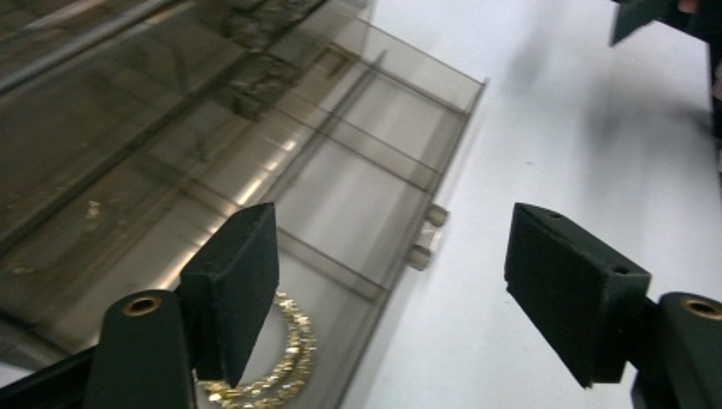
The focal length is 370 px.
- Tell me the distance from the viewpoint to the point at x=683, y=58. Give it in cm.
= 36.0
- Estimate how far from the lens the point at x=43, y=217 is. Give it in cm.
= 8.8
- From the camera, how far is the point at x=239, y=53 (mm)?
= 128
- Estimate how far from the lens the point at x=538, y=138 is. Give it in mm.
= 253
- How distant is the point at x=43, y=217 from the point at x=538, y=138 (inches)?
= 10.4
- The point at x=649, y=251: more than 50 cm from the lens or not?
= No
